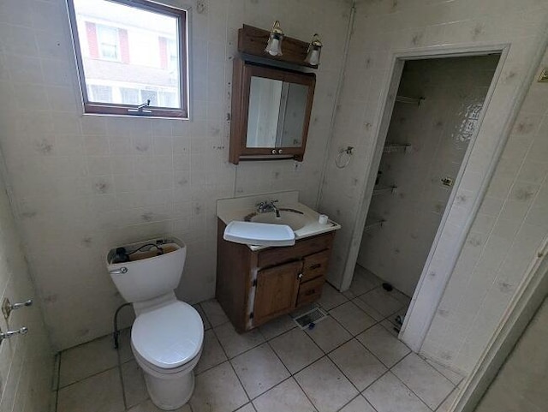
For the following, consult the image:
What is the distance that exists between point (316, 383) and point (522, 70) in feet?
6.57

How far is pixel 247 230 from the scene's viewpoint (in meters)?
1.59

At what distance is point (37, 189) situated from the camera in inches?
49.8

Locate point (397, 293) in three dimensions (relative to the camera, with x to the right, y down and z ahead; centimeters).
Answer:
(120, 84, 245)

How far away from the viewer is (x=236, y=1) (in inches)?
57.7

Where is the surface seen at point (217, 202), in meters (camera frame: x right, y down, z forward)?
(-0.41, -0.02, 1.84)

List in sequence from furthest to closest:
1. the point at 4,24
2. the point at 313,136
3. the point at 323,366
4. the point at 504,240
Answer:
the point at 313,136, the point at 323,366, the point at 504,240, the point at 4,24

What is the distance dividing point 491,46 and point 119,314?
8.87 feet

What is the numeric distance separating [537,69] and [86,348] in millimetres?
2922

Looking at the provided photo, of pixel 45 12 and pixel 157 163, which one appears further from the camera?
pixel 157 163

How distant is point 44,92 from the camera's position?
45.8 inches

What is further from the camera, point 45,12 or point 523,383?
point 45,12

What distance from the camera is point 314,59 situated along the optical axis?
1.61m

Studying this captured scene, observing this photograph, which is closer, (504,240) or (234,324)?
(504,240)

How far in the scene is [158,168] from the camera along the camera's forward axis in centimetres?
154

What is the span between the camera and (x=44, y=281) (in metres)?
1.42

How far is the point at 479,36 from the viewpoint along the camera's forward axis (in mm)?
1317

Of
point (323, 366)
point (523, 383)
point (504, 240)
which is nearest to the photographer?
point (523, 383)

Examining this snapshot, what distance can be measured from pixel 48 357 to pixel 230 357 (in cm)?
103

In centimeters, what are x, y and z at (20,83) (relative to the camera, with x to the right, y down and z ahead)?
(-111, -54, 111)

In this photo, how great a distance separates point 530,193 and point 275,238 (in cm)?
132

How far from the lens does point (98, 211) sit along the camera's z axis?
57.0 inches

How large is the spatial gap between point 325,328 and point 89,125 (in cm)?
203
